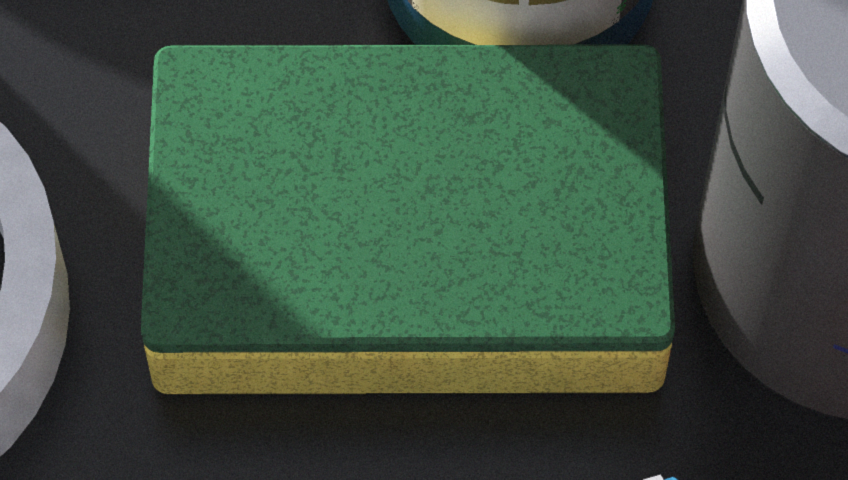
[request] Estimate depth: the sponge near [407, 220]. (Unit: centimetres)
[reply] 53.4 centimetres
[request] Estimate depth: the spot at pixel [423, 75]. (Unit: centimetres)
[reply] 54.9 centimetres
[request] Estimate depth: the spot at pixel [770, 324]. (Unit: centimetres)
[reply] 52.0 centimetres
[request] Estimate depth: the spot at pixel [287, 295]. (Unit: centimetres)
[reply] 52.6 centimetres
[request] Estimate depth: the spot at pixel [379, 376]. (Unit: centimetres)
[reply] 53.6 centimetres
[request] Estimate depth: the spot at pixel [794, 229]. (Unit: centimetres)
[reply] 48.4 centimetres
